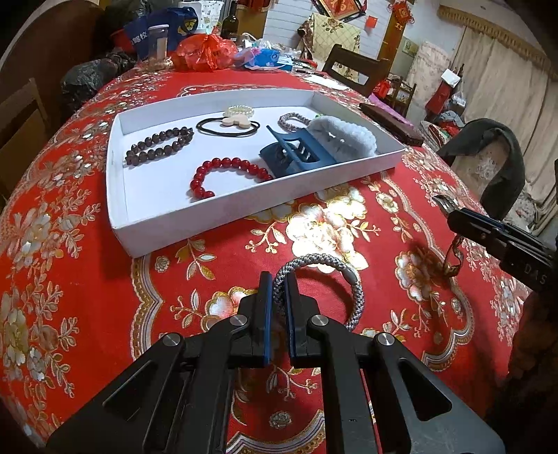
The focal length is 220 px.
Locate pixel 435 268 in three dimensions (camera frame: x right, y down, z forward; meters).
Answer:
(0.157, 0.038, 0.166)

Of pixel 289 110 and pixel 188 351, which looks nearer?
pixel 188 351

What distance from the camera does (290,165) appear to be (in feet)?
0.610

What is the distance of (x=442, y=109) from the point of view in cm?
208.5

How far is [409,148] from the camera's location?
351mm

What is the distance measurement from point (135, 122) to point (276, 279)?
26.5 centimetres

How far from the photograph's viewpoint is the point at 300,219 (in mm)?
173

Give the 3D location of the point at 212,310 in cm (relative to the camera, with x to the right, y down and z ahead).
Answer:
(-3.7, 4.8, 11.6)

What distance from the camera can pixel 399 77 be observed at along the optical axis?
222.6 centimetres

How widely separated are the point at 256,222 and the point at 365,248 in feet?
0.298

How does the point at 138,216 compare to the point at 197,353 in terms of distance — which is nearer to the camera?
the point at 197,353

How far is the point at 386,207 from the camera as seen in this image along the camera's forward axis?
206 millimetres

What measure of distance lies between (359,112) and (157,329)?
53.2 centimetres

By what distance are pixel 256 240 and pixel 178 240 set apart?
5.5 cm

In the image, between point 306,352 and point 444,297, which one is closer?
point 306,352

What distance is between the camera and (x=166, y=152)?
0.191 metres

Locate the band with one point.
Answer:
(452,257)

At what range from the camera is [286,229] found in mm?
163
